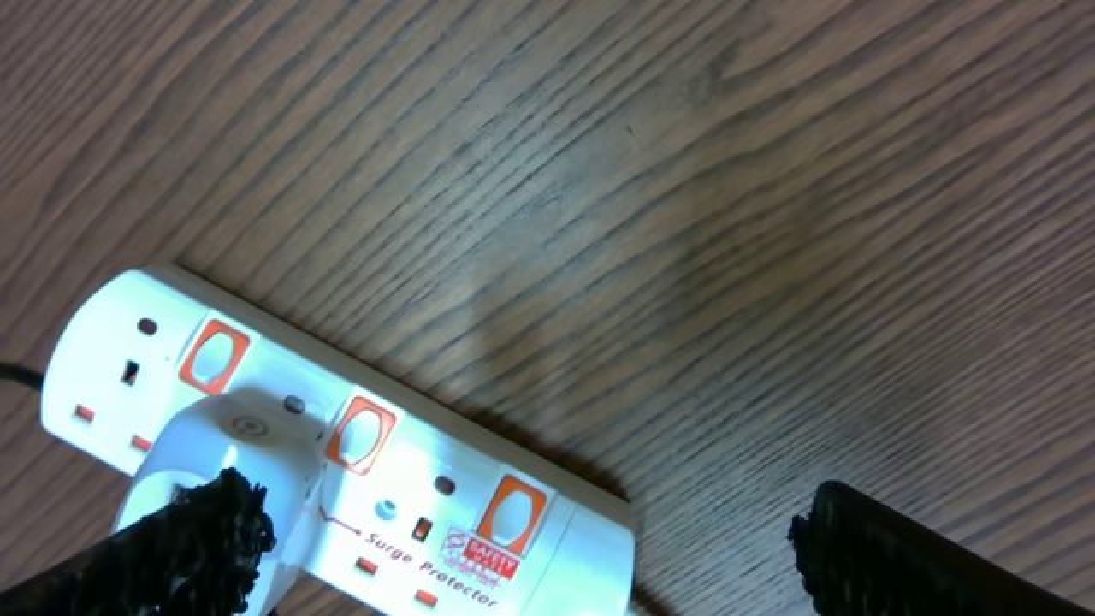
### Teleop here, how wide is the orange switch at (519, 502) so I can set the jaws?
15 millimeters

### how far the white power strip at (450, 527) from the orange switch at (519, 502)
23 millimeters

